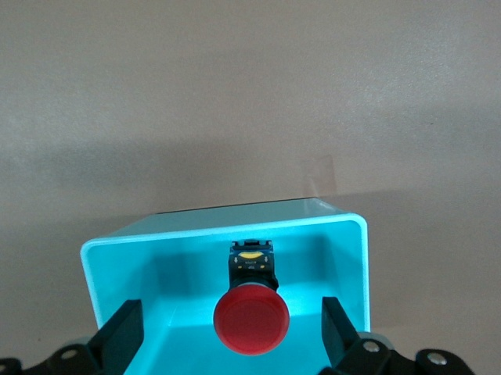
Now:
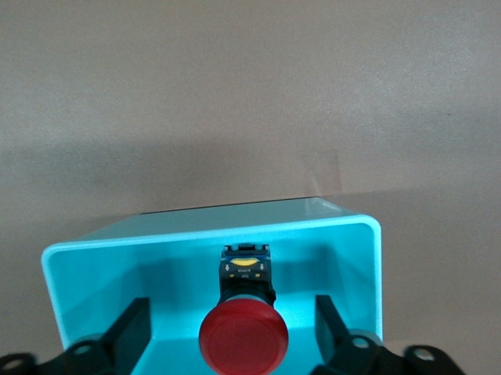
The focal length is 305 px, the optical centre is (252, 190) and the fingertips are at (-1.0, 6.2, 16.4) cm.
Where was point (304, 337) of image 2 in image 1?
[304, 323]
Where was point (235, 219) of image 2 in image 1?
[242, 217]
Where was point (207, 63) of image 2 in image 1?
[216, 80]
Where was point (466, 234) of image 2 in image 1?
[449, 230]
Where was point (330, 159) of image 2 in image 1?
[326, 164]
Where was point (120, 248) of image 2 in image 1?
[142, 243]
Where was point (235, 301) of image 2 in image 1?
[243, 287]
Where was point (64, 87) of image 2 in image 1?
[89, 102]
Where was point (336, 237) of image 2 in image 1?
[330, 232]
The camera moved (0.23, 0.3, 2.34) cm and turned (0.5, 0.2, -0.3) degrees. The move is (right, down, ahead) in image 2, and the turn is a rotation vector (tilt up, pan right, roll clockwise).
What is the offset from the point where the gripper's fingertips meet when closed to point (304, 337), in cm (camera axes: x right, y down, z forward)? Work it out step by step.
In image 1: (304, 323)
Lens distortion: small, but the shift is too small to rely on once the turn is undone
Depth by eye ≈ 20.4 cm
Right of the camera = (x − centre x) × depth / focal length = (304 − 252) × 20.4 / 305 = 3.5 cm
Down from the camera = (y − centre y) × depth / focal length = (337 − 190) × 20.4 / 305 = 9.8 cm
From the fingertips = (right, down, depth) − fingertips = (3.5, 9.8, 20.4) − (-1.0, 6.2, 16.4) = (4.5, 3.6, 4.0) cm
Between the fingers? no
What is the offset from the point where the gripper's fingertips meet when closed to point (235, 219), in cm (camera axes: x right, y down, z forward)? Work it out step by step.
In image 1: (242, 217)
Lens distortion: small
Corrected for the turn = (242, 217) rotated by (-0.5, -0.2, 0.3) degrees = (241, 220)
Parallax in x = 241 − 235 = 6 px, too small to triangulate
Depth by eye ≈ 14.6 cm
Right of the camera = (x − centre x) × depth / focal length = (235 − 252) × 14.6 / 305 = -0.8 cm
Down from the camera = (y − centre y) × depth / focal length = (219 − 190) × 14.6 / 305 = 1.4 cm
From the fingertips = (right, down, depth) − fingertips = (-0.8, 1.4, 14.6) − (-1.0, 6.2, 16.4) = (0.2, -4.8, -1.8) cm
Between the fingers? no
